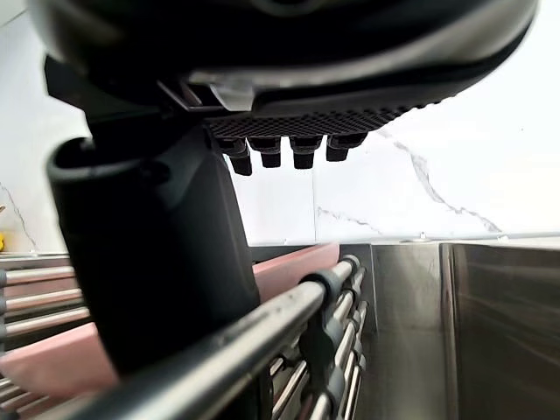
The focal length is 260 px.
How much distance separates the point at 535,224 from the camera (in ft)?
1.055

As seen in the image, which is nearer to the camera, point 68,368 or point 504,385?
point 68,368

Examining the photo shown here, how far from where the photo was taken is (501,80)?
351mm

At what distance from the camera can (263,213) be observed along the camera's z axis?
1.463 ft

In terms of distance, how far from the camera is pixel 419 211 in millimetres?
368

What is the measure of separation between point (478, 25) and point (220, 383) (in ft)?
0.218

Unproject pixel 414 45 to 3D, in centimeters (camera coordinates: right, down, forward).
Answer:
(2.2, -2.8, 4.3)

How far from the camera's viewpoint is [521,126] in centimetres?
33.8

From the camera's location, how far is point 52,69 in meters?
0.050

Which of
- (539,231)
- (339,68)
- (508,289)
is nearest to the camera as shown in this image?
(339,68)

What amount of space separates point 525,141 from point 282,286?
403mm

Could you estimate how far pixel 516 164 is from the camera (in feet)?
1.101

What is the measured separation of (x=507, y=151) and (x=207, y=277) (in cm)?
43.2

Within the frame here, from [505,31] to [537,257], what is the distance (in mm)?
144

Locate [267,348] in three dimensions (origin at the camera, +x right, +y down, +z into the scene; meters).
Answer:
(-0.003, 0.024, 0.046)

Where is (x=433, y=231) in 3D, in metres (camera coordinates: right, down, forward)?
(0.205, 0.026, 0.359)

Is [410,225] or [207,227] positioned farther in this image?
[410,225]

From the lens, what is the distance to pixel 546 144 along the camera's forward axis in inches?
12.87

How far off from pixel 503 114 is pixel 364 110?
40.9 centimetres

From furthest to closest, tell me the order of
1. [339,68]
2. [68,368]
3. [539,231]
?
1. [539,231]
2. [68,368]
3. [339,68]

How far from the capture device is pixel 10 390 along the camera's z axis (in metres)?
0.102

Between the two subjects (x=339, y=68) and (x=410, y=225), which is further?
(x=410, y=225)

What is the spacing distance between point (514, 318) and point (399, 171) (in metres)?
0.261
